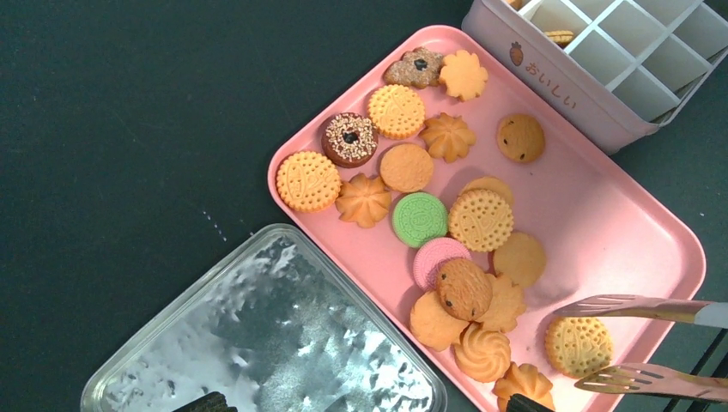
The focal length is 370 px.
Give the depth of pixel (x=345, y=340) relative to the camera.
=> about 27.0cm
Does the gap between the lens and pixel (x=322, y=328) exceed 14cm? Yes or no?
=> yes
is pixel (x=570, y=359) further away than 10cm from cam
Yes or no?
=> yes
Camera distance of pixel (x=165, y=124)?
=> about 30.1cm
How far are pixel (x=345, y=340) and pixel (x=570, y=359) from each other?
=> about 16.2cm
